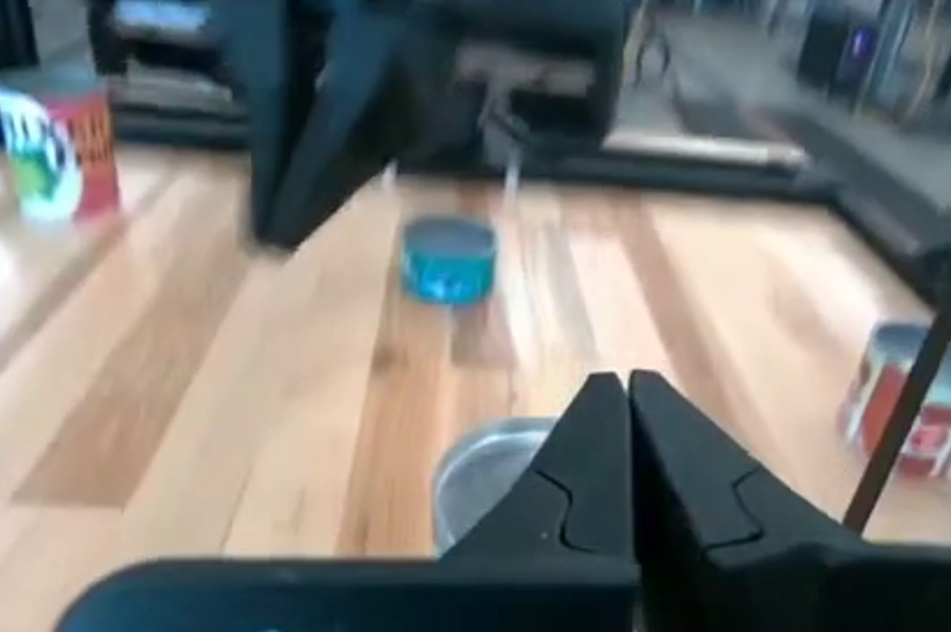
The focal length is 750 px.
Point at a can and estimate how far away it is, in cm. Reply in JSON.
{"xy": [52, 98], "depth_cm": 49.4}
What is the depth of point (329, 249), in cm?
53.5
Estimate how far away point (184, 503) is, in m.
0.317
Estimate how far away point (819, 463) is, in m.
0.380
